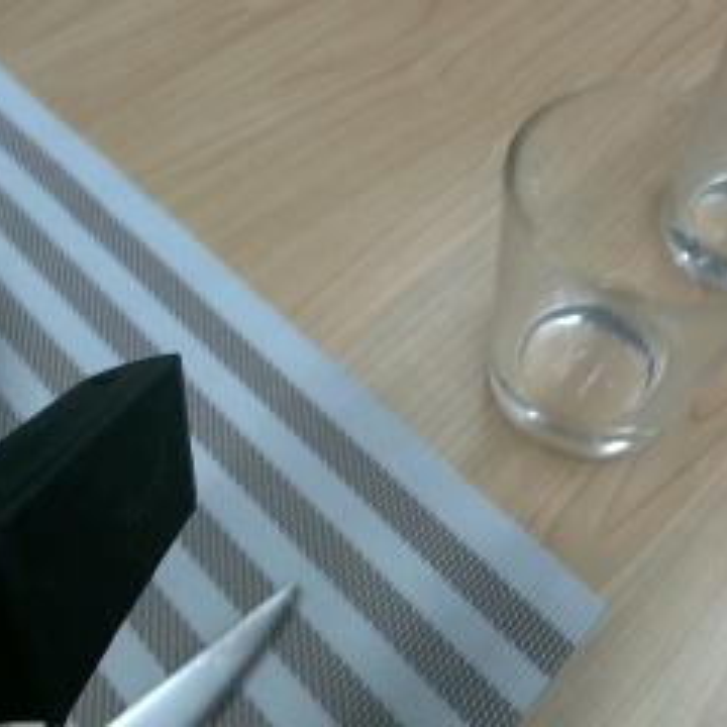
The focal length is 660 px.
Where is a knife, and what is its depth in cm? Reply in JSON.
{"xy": [210, 667], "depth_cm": 16.7}
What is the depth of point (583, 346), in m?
0.158
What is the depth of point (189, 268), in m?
0.239
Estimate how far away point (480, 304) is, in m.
0.234
